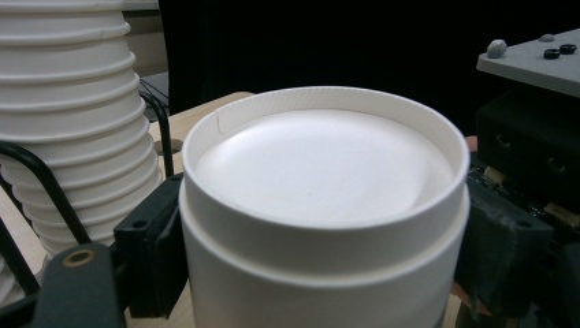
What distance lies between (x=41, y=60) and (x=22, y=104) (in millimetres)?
24

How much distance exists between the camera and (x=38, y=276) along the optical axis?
0.726ft

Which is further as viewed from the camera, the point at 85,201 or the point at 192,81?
the point at 192,81

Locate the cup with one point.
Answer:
[322, 170]

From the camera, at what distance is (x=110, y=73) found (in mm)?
161

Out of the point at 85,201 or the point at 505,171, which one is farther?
the point at 85,201

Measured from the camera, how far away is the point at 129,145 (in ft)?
0.600

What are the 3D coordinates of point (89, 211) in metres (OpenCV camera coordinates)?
(-0.123, 0.029, 0.180)

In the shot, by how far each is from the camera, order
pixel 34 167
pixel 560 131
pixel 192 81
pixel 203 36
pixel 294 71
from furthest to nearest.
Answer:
1. pixel 192 81
2. pixel 203 36
3. pixel 294 71
4. pixel 34 167
5. pixel 560 131

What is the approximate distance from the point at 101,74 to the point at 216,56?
1.375m

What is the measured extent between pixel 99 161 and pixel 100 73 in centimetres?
5.1

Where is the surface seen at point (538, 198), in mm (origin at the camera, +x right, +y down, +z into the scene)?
(98, 14, 117)

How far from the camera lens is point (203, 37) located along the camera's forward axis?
1.385 metres

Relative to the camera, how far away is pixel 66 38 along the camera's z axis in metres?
0.139

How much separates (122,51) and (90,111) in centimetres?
3.9

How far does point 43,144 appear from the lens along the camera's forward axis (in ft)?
0.503

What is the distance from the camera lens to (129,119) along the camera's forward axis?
17.9 centimetres

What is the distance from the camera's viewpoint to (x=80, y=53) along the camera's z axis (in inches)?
5.77
